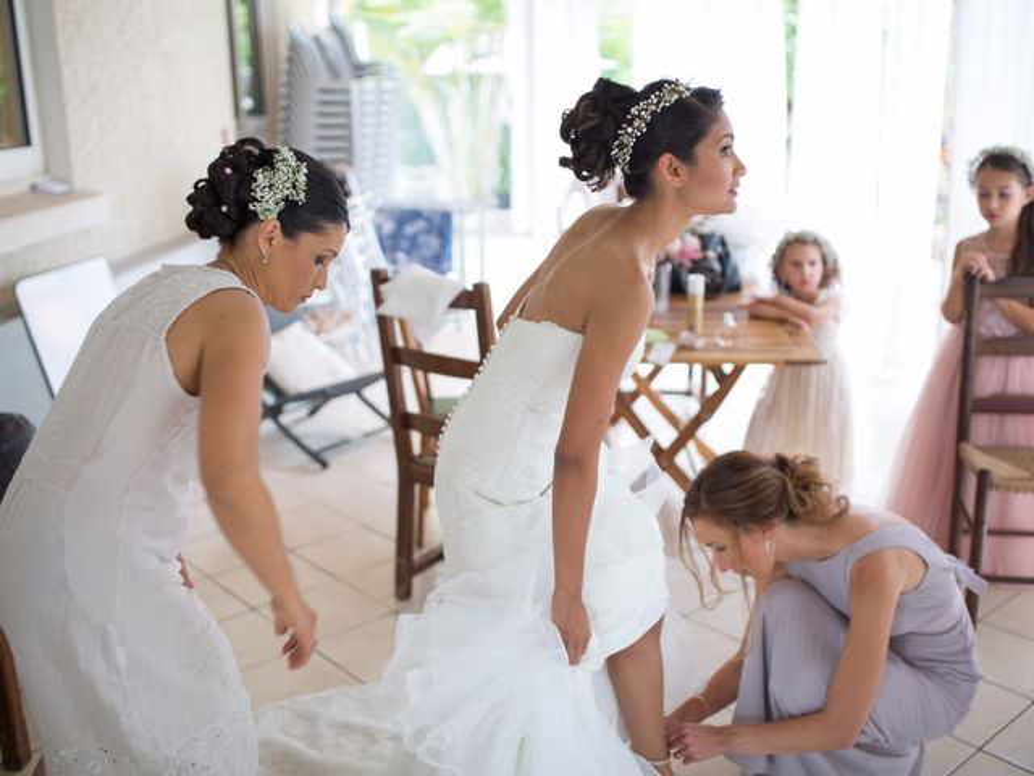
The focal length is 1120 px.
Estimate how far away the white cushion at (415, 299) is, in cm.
332.8
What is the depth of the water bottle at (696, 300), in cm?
378.3
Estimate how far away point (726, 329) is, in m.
3.765
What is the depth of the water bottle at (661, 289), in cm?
414.1
